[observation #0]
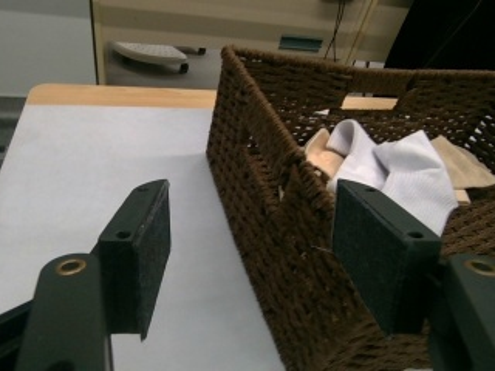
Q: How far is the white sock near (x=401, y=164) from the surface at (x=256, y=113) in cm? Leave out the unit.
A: 19.1
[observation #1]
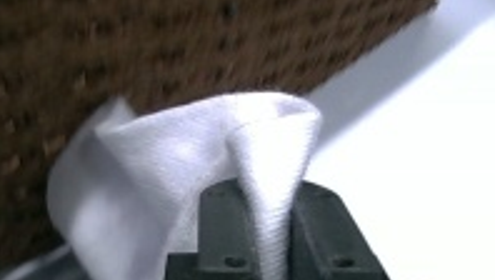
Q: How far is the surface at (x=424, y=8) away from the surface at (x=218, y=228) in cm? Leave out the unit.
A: 28.0
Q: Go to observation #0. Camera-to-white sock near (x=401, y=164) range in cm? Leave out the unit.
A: 35.9
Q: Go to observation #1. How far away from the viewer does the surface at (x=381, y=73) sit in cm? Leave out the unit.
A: 29.5
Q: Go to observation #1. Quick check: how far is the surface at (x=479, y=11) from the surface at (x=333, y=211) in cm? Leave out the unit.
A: 30.4
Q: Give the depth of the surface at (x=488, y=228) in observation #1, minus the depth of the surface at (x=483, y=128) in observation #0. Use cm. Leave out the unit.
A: -24.4
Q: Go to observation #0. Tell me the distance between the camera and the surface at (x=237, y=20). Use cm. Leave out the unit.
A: 146.6
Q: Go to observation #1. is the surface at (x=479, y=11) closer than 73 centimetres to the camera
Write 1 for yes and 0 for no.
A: 1
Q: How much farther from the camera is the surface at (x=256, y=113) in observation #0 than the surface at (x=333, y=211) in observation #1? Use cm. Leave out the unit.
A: 15.0
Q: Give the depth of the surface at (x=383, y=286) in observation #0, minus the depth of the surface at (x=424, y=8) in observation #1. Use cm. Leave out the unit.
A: -25.1
